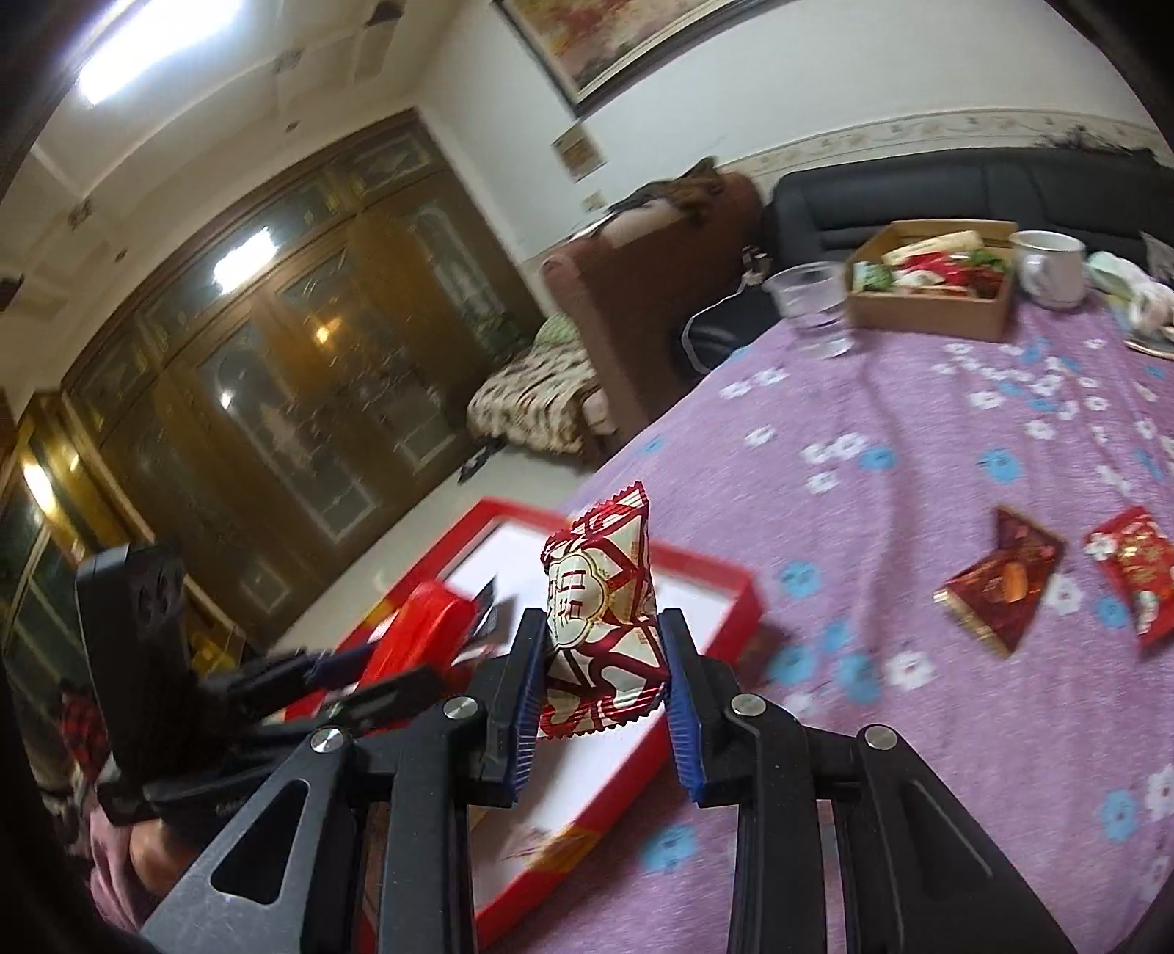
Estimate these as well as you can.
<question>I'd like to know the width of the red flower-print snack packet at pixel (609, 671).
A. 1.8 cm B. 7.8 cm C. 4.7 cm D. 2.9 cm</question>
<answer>D.</answer>
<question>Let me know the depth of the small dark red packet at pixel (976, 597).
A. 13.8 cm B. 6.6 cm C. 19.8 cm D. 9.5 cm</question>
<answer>A.</answer>
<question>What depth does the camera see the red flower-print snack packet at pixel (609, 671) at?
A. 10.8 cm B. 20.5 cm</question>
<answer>A.</answer>
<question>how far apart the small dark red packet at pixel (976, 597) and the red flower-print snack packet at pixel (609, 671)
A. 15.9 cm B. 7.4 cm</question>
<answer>A.</answer>
